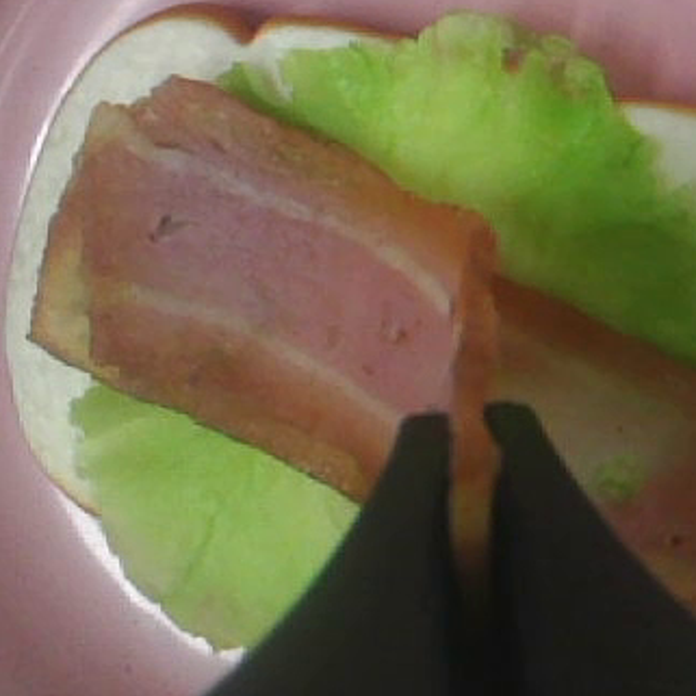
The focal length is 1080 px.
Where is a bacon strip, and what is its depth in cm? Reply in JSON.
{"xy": [239, 274], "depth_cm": 17.3}
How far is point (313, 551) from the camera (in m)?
0.182
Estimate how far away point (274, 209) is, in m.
0.172
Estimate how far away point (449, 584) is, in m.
0.089
